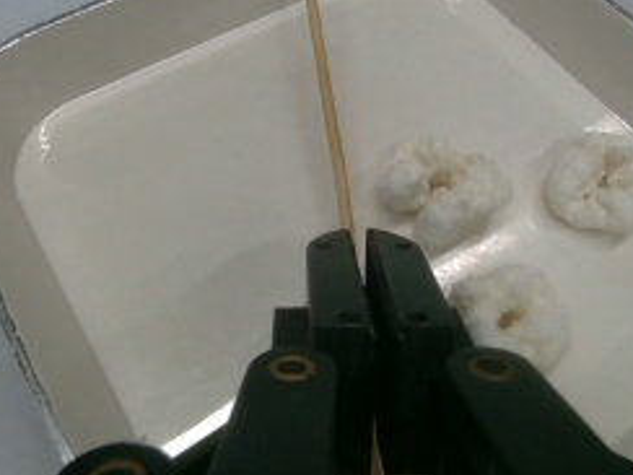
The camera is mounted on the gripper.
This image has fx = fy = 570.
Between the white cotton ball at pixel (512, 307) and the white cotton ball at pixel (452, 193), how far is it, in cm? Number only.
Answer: 2.7
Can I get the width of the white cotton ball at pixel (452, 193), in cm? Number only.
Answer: 2.5
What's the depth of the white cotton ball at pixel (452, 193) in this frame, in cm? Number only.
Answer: 11.9
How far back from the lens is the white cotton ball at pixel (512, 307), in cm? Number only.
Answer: 10.6
